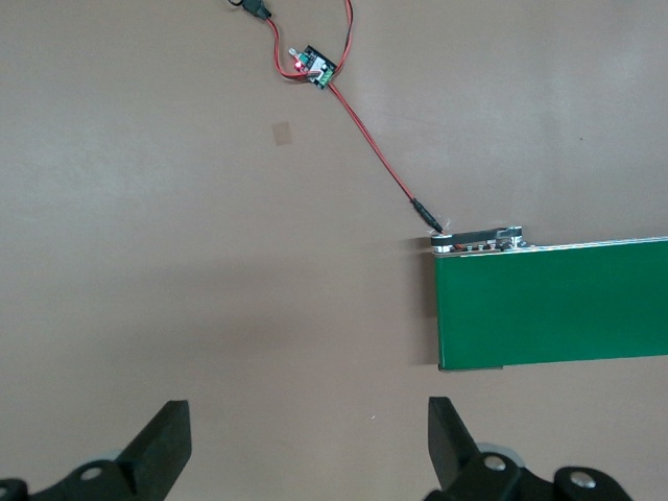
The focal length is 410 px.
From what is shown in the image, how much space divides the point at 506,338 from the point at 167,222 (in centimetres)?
49.1

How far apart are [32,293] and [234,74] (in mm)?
447

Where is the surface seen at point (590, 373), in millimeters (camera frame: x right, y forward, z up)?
(374, 592, -175)

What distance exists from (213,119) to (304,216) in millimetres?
183

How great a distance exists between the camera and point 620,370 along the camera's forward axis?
1.936 ft

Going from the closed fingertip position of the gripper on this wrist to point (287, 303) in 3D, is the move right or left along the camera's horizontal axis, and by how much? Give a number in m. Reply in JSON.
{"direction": "left", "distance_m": 0.062}

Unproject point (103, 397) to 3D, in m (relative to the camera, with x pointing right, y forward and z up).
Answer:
(-0.367, 0.630, -0.223)

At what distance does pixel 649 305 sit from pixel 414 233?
30.3cm

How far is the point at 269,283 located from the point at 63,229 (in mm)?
315

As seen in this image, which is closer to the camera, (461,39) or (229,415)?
(461,39)

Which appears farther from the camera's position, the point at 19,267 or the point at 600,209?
the point at 19,267

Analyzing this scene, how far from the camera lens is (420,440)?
620 millimetres

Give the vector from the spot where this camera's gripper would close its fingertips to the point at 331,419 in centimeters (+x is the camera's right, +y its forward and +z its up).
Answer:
(0.1, 45.5, -19.0)

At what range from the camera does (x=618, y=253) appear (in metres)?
0.49

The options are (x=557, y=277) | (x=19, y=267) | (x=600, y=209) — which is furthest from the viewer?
(x=19, y=267)

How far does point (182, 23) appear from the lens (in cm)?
53.7

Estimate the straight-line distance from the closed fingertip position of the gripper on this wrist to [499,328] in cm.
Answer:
41.1

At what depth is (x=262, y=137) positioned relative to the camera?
55.7 centimetres

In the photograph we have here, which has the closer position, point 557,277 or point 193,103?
point 557,277

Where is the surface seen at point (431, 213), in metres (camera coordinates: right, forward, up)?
(0.131, 0.563, 0.058)

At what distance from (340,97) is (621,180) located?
39.7 cm

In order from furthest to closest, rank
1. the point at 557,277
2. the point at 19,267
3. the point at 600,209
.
the point at 19,267, the point at 600,209, the point at 557,277

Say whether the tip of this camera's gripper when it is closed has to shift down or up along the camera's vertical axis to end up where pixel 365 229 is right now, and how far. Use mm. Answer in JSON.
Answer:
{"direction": "up", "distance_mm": 99}

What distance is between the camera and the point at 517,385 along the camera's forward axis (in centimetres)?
60.0

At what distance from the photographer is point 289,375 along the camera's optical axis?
24.05 inches

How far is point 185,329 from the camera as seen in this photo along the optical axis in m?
0.61

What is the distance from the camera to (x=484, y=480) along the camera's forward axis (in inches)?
3.86
